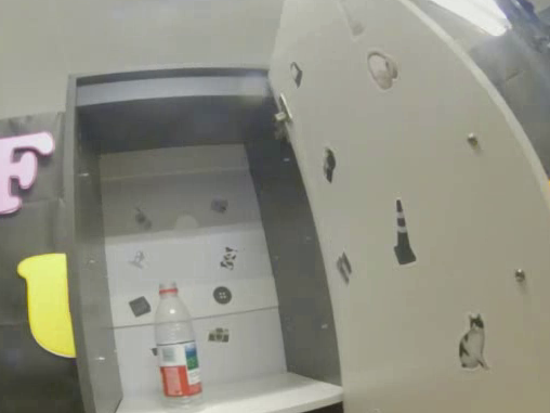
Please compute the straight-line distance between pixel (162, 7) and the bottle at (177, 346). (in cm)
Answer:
about 217.5 cm
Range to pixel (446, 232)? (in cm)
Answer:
about 29.1 cm
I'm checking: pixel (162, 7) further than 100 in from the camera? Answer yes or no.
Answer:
no
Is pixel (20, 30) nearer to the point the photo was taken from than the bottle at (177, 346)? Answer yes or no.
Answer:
no
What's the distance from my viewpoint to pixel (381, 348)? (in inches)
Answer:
about 14.6 in
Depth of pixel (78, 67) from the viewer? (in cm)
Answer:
about 196.8 cm
